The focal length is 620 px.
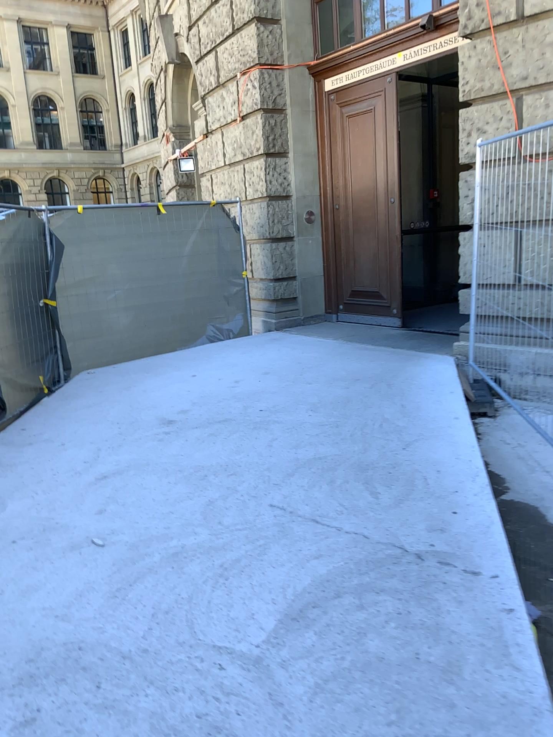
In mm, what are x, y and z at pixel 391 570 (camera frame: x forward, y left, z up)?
(2578, -477, -852)

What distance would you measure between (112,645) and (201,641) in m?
0.33

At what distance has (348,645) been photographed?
2166mm

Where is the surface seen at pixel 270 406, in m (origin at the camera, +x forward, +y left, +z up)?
(4.81, 0.05, -0.31)

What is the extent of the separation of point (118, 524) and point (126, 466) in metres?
0.75

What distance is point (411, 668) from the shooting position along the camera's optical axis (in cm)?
204

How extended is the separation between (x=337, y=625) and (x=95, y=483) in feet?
6.26

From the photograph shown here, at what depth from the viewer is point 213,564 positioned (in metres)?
2.72

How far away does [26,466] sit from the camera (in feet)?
13.2

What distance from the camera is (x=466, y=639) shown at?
2.16m

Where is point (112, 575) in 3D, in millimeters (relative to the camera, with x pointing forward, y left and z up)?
(2688, 721, -914)

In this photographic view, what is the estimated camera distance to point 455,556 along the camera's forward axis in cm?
264

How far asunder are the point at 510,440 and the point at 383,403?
3.02 ft

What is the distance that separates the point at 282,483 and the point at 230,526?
1.69 feet

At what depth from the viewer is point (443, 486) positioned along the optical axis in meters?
3.26

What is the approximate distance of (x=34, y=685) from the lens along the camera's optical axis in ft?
6.84

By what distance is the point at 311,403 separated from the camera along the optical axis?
4.78 meters

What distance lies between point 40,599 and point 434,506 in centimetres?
186
